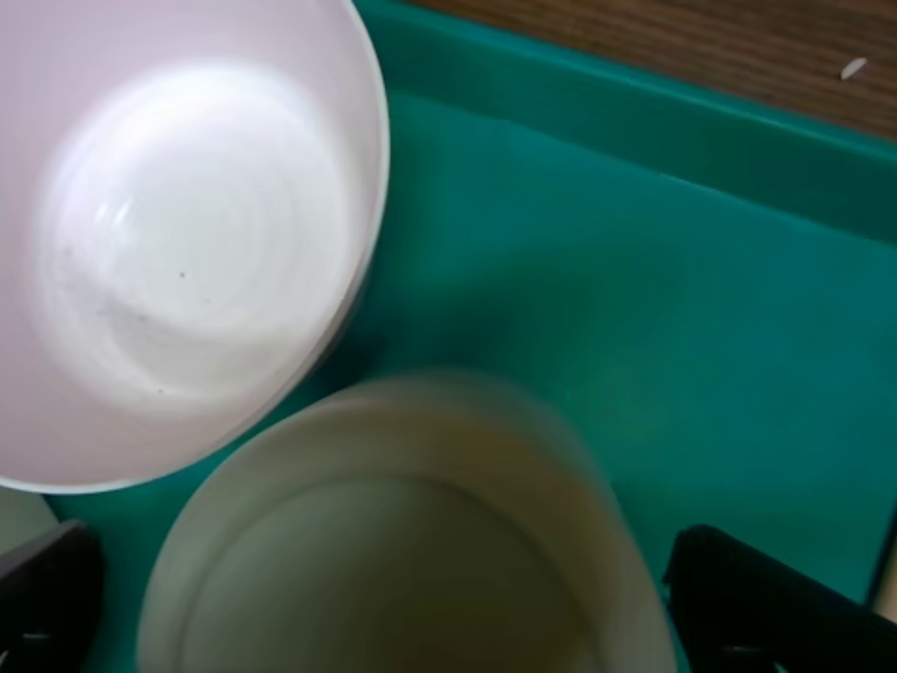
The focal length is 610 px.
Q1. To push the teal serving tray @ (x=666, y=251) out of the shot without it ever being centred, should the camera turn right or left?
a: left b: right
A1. a

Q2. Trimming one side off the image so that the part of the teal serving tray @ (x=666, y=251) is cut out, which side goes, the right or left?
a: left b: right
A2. b

